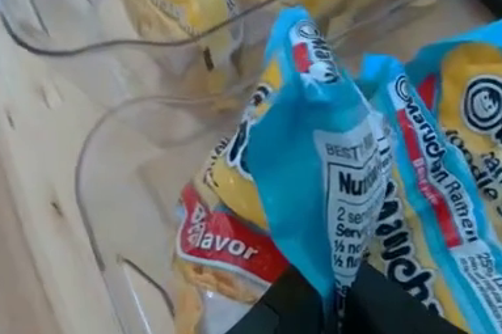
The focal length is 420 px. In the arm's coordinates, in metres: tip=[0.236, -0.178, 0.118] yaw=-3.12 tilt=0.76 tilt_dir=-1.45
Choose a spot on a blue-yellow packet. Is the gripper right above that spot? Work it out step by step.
Blue-yellow packet: at (311, 153)
Going straight down, the gripper lands at: (323, 266)
Error right in the picture: about -0.002 m
Error up in the picture: about 0.015 m
Picture right, in the arm's axes = (cos(yaw), sin(yaw)) = (cos(-3.12), sin(-3.12)) = (-1.000, -0.022)
Picture up, in the arm's axes = (-sin(yaw), cos(yaw)) = (0.022, -1.000)
Move = error right * picture right + error up * picture up = -0.002 * (-1.000, -0.022) + 0.015 * (0.022, -1.000) = (0.002, -0.015) m
Target = tip + move = (0.236, -0.178) + (0.002, -0.015) = (0.238, -0.193) m
Length of the move = sqrt(0.002^2 + (-0.015)^2) = 0.015 m
Lined up (within 0.02 m)? 0.015 < 0.02, so yes
